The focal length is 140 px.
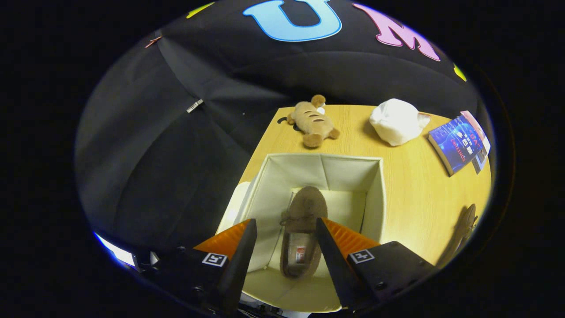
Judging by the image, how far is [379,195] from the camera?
16.2 centimetres

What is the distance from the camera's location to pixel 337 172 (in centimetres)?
23.7

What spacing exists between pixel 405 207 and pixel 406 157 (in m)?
0.166

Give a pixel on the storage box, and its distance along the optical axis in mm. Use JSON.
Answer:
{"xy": [269, 194], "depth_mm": 249}

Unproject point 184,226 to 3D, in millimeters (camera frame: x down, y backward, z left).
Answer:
(381, -569, 551)

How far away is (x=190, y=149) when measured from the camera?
631 millimetres

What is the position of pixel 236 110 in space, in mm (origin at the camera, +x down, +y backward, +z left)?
(-357, -741, 286)

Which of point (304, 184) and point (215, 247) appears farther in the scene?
point (304, 184)

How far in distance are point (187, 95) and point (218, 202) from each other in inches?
28.52

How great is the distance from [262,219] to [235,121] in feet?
2.375

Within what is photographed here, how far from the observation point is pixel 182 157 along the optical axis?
0.600m

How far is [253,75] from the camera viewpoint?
54.5 centimetres

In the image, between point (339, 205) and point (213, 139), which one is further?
point (213, 139)

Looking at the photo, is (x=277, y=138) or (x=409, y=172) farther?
(x=277, y=138)

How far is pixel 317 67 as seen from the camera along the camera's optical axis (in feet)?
1.433

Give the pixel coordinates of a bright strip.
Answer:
[115,252]

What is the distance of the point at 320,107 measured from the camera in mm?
509

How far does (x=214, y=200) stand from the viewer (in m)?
0.741

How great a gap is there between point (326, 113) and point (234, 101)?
1.632 feet
